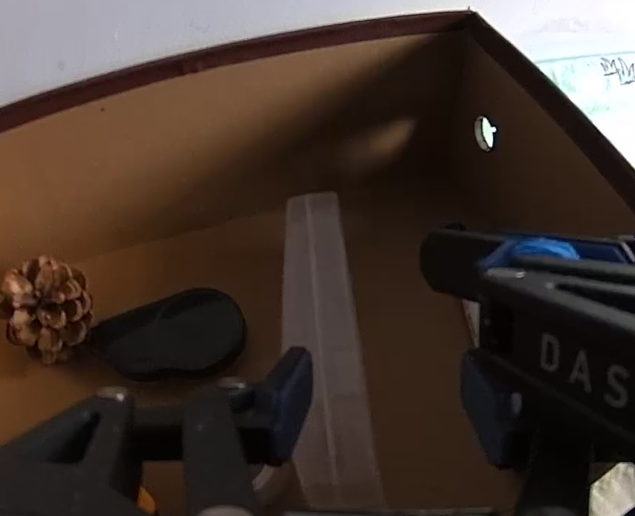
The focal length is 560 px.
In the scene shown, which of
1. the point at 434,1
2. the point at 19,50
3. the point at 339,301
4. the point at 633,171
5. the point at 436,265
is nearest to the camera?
the point at 436,265

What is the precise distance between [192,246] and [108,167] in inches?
2.58

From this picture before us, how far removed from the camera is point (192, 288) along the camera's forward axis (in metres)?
0.279

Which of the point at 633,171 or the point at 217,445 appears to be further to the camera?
the point at 633,171

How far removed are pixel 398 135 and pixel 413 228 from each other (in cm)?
5.2

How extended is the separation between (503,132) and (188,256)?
0.569 ft

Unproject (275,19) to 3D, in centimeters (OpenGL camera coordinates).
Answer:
(-2.4, 12.3, -27.0)

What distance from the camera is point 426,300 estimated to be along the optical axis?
26.7cm

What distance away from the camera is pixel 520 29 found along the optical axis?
0.308m

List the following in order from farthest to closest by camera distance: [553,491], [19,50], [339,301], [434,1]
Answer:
[434,1]
[19,50]
[339,301]
[553,491]

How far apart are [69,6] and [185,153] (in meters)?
0.097

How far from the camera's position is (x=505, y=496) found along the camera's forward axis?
0.203 metres

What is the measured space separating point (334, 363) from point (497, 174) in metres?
0.134

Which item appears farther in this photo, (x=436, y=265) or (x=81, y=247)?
(x=81, y=247)

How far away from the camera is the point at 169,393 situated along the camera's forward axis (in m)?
0.243

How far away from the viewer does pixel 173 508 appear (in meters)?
0.206

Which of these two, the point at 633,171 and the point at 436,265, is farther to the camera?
the point at 633,171

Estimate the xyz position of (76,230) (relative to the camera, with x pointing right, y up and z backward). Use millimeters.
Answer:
(-129, 13, -276)

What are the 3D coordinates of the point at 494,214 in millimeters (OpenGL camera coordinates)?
(93, 23, -280)

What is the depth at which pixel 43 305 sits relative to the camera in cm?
23.9

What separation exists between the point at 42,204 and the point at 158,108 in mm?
80

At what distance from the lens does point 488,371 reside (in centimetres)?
9.5

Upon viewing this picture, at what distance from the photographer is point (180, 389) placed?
0.244 m
